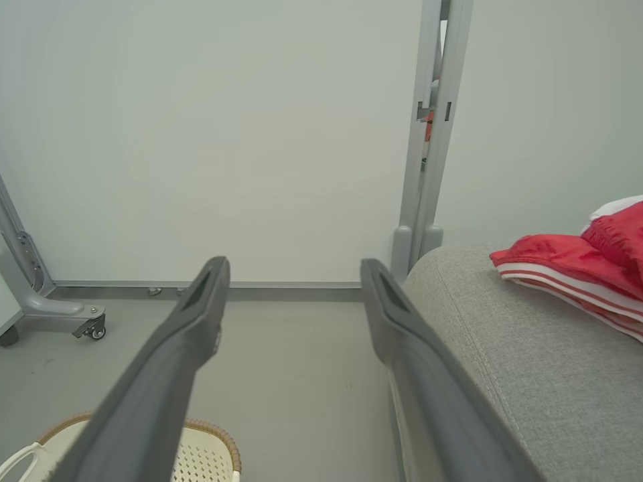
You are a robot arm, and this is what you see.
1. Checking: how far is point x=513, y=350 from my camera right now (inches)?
Its depth is about 12.1 in.
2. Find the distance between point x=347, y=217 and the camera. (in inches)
28.9 in, roughly.
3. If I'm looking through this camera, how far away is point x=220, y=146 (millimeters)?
650 mm, roughly.
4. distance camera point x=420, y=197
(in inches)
28.4 in, roughly.
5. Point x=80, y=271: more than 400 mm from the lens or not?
Yes
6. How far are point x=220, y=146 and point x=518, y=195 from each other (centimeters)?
My estimate is 61.4 cm.
